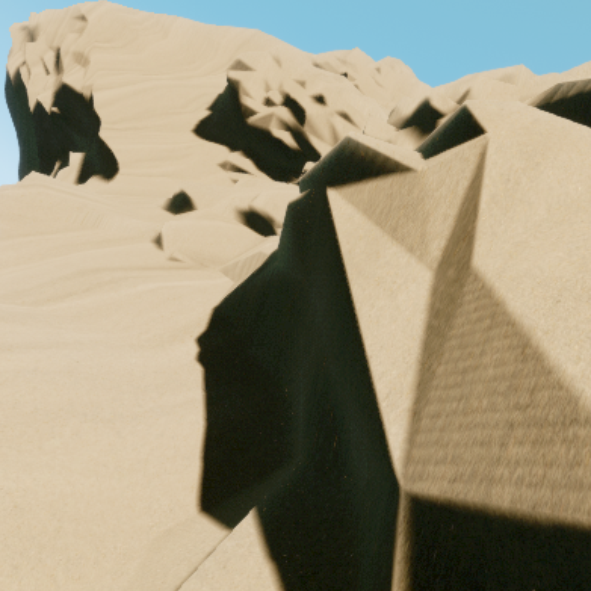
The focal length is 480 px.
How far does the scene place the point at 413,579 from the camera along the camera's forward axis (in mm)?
1136

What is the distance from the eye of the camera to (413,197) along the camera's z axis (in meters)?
2.25

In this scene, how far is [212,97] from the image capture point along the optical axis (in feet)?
50.9

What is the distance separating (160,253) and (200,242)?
49cm

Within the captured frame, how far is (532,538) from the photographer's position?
0.94m

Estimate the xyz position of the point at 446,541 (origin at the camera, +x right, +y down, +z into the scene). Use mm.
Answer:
(358, 579, 1145)

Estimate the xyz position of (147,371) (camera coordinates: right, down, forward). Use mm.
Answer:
(-983, 496, 3269)

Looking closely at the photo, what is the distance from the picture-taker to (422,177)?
90.4 inches

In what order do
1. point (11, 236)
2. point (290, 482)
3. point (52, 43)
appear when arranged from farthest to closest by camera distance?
point (52, 43), point (11, 236), point (290, 482)

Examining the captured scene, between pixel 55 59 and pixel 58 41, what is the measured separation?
0.92 meters

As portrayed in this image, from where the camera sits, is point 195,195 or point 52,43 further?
point 52,43

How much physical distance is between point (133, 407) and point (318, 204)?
1.64 m

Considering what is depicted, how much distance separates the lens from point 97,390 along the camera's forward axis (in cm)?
290

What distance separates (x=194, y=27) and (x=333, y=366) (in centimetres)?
2196

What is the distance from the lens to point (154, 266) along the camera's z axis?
5.32 m

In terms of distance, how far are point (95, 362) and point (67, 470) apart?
0.98 meters

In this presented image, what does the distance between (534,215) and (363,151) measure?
1.17 metres

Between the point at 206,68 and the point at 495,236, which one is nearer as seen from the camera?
the point at 495,236

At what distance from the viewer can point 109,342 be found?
353cm

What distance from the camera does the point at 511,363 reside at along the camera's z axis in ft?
4.00

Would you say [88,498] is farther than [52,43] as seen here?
No

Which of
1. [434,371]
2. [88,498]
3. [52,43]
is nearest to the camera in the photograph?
[434,371]

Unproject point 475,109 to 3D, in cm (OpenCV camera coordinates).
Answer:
(92, -95, 241)
